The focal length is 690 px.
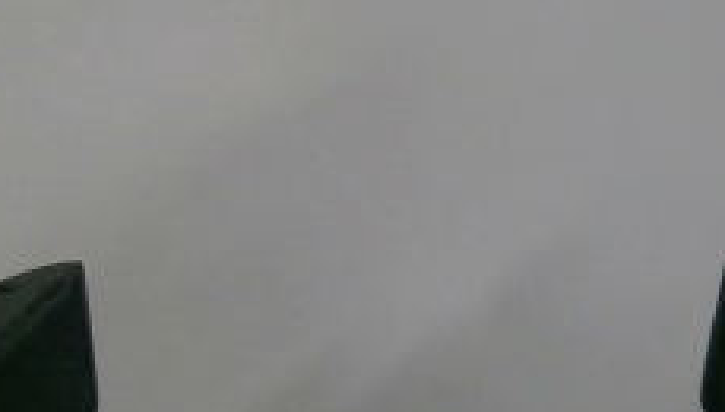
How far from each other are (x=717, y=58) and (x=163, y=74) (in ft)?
0.472

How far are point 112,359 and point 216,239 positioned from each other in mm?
35

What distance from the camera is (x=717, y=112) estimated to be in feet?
0.561

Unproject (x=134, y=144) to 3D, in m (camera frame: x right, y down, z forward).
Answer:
(-0.058, -0.016, 0.174)

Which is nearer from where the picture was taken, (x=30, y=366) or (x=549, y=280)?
(x=30, y=366)

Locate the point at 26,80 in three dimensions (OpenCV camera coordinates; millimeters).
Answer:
(-93, -35, 188)

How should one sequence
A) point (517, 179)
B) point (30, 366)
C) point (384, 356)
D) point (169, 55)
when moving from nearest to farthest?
point (30, 366) < point (384, 356) < point (517, 179) < point (169, 55)

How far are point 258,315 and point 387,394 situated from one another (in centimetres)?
3.3

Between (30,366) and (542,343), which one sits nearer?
(30,366)

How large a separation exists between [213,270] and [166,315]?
0.014m

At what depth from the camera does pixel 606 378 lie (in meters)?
0.135

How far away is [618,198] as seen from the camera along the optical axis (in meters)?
0.158

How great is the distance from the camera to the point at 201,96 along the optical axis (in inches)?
7.14

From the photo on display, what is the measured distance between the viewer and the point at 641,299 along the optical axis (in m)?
0.144

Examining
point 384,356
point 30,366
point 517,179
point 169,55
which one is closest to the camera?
point 30,366

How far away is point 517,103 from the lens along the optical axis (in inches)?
6.91

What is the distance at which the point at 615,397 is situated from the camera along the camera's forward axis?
5.23 inches

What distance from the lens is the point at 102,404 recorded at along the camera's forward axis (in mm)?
136

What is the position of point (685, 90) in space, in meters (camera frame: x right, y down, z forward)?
(0.079, -0.028, 0.175)

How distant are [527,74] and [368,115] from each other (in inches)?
1.66

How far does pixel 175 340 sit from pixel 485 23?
4.61 inches

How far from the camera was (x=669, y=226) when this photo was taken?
154 mm

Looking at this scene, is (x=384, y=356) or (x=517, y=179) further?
(x=517, y=179)
